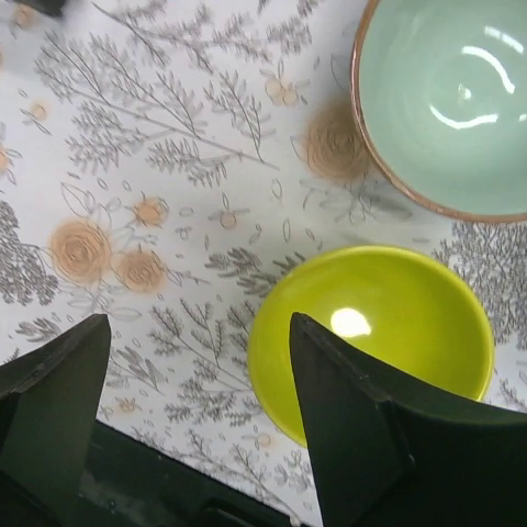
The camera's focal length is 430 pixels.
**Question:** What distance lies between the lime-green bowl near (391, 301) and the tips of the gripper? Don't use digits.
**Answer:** Fourteen centimetres.

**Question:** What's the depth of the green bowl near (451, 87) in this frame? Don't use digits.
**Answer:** Twenty-one centimetres.

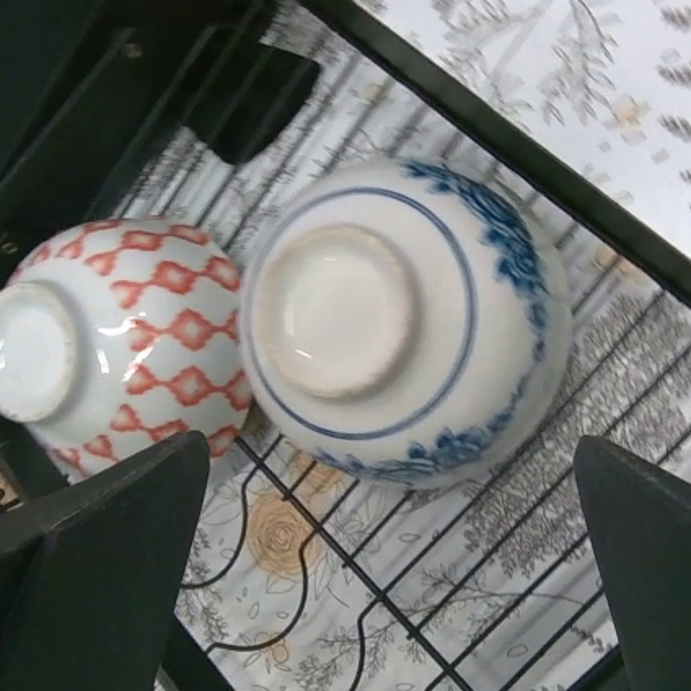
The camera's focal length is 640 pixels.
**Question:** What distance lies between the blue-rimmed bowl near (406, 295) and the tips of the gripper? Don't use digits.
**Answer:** Four centimetres.

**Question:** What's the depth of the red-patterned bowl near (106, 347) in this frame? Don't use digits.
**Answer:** Twenty-two centimetres.

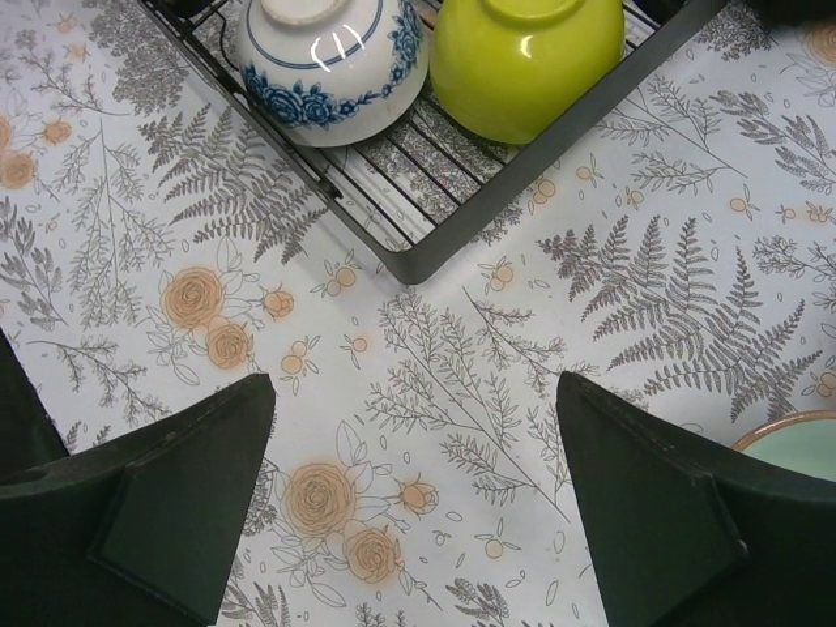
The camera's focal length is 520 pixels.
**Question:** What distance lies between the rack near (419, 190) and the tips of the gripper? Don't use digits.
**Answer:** Nineteen centimetres.

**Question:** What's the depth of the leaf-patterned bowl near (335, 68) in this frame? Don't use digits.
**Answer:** Twenty-seven centimetres.

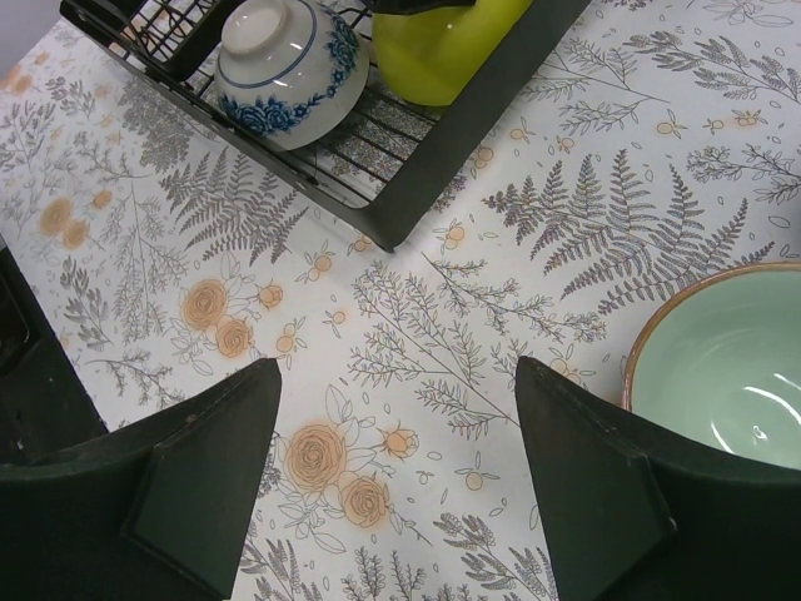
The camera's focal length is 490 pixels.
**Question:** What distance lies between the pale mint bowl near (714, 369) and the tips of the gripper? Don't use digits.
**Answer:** Sixteen centimetres.

